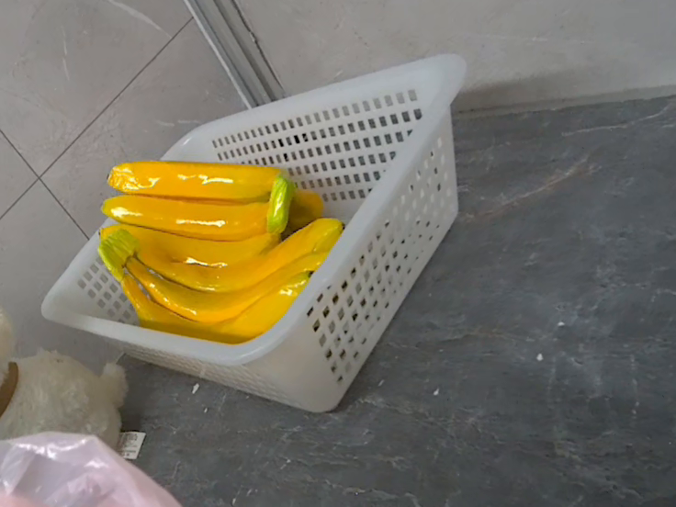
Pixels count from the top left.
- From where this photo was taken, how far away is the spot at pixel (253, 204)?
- Looks like 566 mm.
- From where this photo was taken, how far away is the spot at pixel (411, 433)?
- Looks like 392 mm.
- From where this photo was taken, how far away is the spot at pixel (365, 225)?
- Looks like 379 mm.
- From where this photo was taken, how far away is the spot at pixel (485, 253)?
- Looks like 479 mm.
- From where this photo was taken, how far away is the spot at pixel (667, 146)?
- Looks like 476 mm.
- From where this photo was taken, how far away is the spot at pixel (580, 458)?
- Looks like 342 mm.
